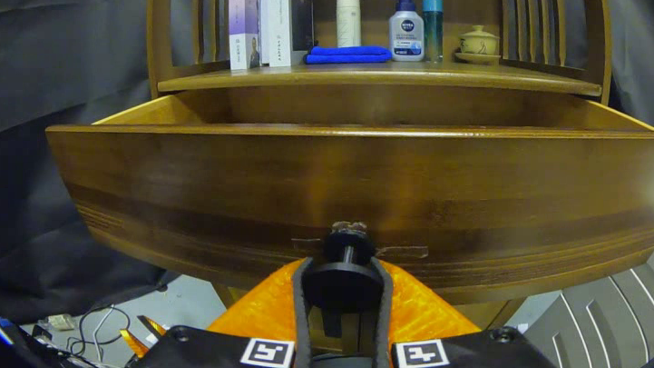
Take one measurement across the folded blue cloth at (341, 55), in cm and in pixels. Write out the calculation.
Real size ~ 13.5 cm
Edge pixels: (306, 55), (392, 55)
Size in the image = 392 - 306 = 86 px
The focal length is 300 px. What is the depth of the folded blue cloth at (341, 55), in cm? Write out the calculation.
Depth = focal length * real size / size in the image = 300 * 13.5 / 86 = 47.1 cm
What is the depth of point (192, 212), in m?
0.159
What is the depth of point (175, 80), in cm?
33.5
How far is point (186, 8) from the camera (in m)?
0.744
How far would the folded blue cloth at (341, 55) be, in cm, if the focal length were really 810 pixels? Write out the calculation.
Depth = focal length * real size / size in the image = 810 * 13.5 / 86 = 127.2 cm
